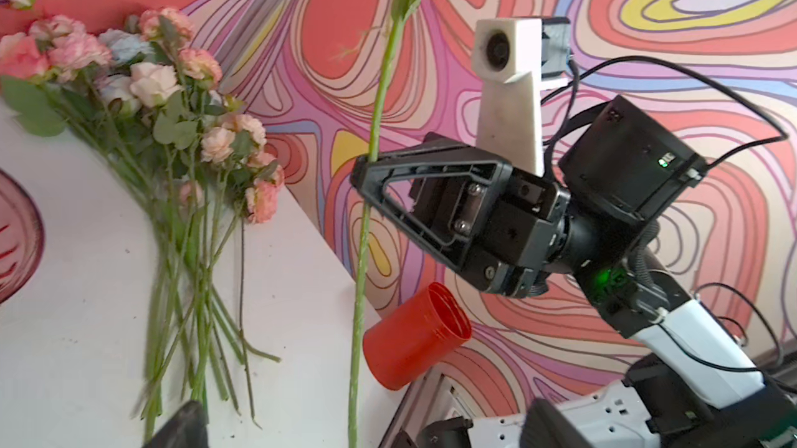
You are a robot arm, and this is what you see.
If you traced a finger across the picture starting from its right side, would it hit the pale pink flower at column 156, row 81 after the red cup?
yes
If the red cup is pushed straight away from the pale pink flower at column 156, row 81, which way does the red cup slide in the image, right or left?
right
